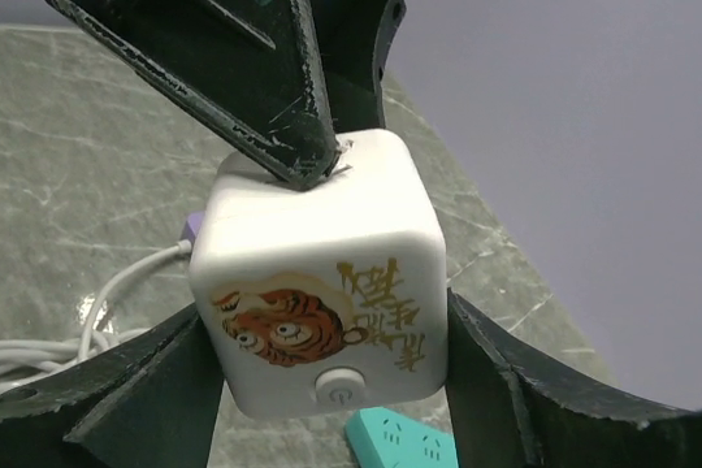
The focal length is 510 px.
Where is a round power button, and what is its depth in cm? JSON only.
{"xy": [337, 386], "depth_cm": 12.2}
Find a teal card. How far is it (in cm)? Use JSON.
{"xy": [414, 463], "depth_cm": 44.5}
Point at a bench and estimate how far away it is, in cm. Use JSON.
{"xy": [56, 164], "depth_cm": 51.1}
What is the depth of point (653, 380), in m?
0.65
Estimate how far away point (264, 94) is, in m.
0.12
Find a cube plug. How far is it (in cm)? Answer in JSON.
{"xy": [316, 235], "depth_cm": 10.7}
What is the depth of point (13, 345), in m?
0.37
